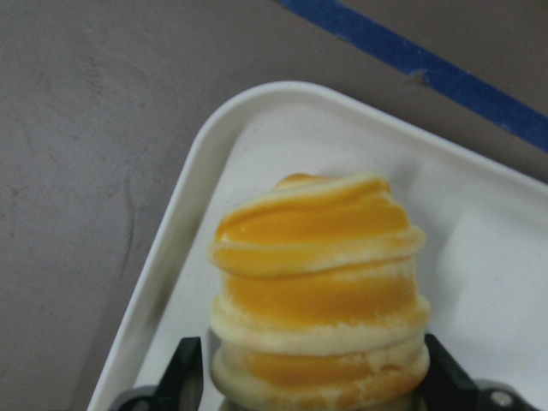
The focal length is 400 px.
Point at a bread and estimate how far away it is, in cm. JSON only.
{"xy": [317, 282], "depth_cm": 10.1}
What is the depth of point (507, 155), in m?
0.133
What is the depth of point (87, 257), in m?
0.152
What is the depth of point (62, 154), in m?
0.148
